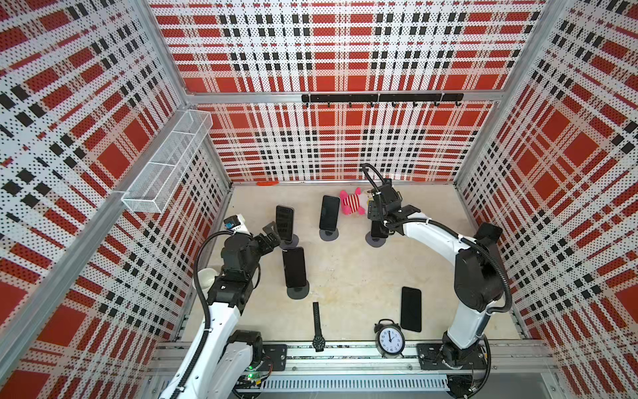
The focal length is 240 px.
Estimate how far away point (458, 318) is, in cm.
59.6
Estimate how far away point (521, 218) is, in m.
0.86
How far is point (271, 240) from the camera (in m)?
0.70
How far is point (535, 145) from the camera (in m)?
0.80
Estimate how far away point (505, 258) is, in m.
0.95
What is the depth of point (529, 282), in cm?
83.4
